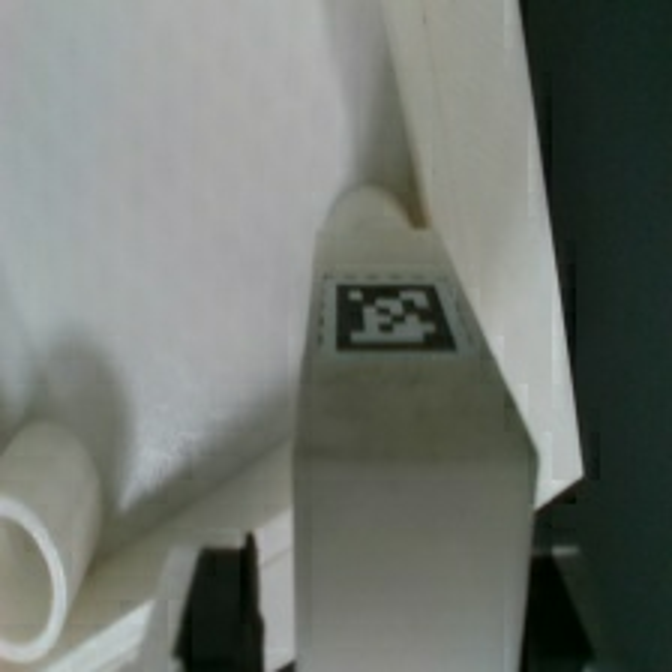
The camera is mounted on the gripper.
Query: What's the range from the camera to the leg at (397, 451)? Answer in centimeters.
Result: 6.0 cm
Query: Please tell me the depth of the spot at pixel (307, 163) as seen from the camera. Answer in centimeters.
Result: 14.0 cm
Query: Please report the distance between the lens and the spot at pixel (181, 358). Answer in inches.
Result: 6.0 in
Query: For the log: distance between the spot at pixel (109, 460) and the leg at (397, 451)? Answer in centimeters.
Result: 13.2 cm
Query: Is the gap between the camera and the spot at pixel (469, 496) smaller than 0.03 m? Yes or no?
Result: no
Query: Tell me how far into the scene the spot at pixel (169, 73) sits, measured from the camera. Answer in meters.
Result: 0.135 m
